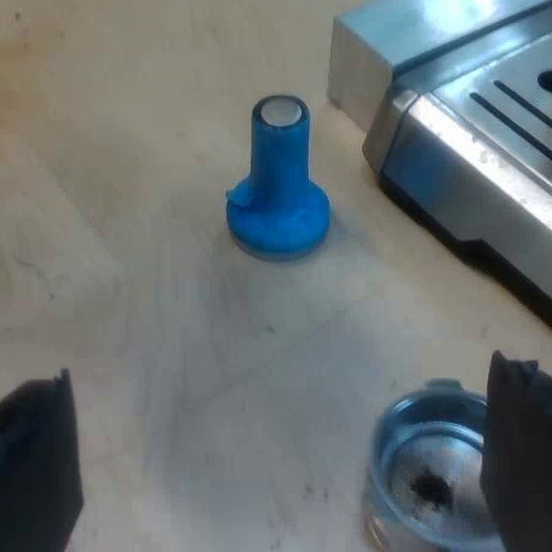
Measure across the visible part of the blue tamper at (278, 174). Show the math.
Actual size ≈ 7.7 cm
Edge pixels: (278, 96), (278, 258)
Apparent size = 258 - 96 = 162 px
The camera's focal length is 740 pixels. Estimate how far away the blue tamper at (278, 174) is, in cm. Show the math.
Distance = focal length · actual size / apparent size = 740 · 7.7 / 162 = 35.2 cm
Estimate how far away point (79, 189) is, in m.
0.382
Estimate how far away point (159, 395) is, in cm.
30.9
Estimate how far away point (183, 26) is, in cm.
47.5
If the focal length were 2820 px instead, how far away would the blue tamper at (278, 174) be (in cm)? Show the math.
Distance = focal length · actual size / apparent size = 2820 · 7.7 / 162 = 134.0 cm
